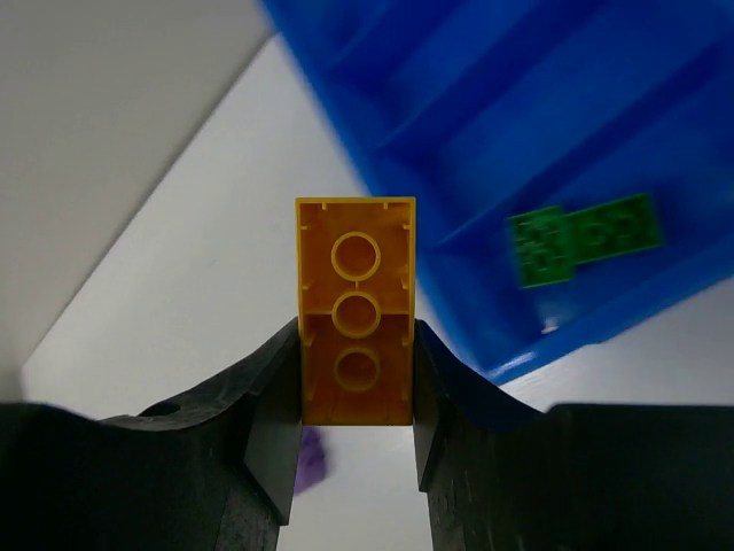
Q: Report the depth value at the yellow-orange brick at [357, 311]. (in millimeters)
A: 122
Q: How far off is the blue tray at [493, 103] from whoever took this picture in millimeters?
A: 324
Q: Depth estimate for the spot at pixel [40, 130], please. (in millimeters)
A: 440
